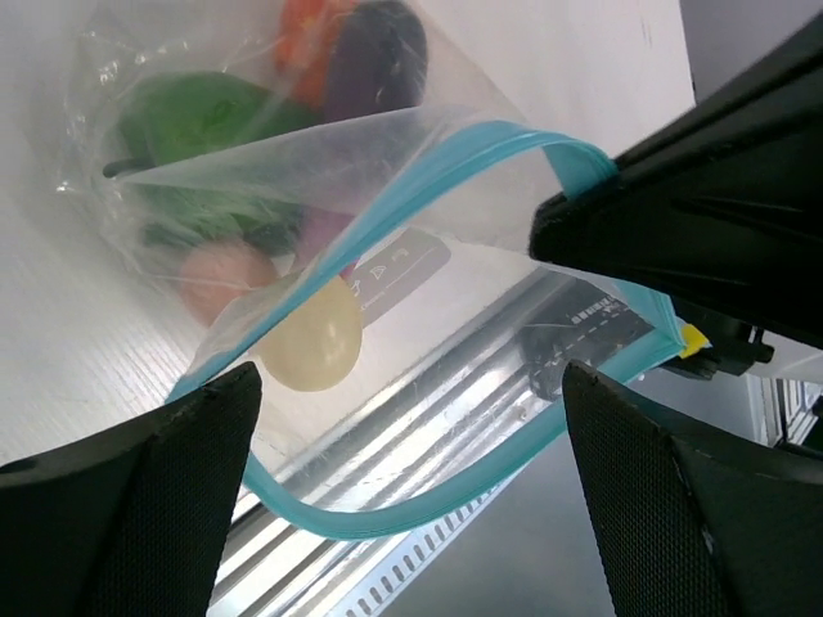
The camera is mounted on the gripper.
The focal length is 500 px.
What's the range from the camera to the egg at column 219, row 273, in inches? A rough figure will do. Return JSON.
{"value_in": 11}
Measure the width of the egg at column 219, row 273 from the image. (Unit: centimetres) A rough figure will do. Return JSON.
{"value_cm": 4}
